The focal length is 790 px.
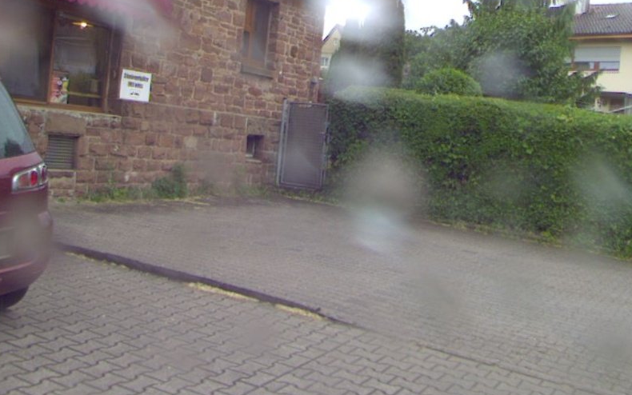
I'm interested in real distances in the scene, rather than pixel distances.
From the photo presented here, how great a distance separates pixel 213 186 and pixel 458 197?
4.05 metres

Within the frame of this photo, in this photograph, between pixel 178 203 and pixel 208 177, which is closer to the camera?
pixel 178 203

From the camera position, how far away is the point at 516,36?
1874 centimetres

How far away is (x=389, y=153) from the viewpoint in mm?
13624

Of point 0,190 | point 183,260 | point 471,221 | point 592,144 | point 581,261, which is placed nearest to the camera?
point 0,190

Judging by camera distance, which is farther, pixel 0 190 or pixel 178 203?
pixel 178 203

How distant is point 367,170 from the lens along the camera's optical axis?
45.2ft

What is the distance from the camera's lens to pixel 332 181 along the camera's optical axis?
14218 mm

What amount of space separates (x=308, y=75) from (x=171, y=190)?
4864 millimetres

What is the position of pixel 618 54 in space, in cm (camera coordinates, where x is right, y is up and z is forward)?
(1617, 740, 4217)

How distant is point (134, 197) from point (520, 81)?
10821 millimetres

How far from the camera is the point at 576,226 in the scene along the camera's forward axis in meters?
12.2

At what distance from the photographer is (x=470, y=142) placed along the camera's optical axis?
1295 centimetres

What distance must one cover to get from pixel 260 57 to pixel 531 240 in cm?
579

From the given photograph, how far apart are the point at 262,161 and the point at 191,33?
9.70 feet

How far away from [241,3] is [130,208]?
4.60m

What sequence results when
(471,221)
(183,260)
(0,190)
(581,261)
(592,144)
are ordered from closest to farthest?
(0,190) < (183,260) < (581,261) < (592,144) < (471,221)

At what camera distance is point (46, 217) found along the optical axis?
4.38m

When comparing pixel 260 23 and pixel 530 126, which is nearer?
pixel 530 126

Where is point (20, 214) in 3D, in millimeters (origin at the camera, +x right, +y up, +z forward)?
(-1606, -85, 4271)

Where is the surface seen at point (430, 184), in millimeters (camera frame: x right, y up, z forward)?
(1905, 222, 13244)

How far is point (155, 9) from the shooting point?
1030 cm

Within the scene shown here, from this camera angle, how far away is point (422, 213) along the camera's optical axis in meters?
13.3
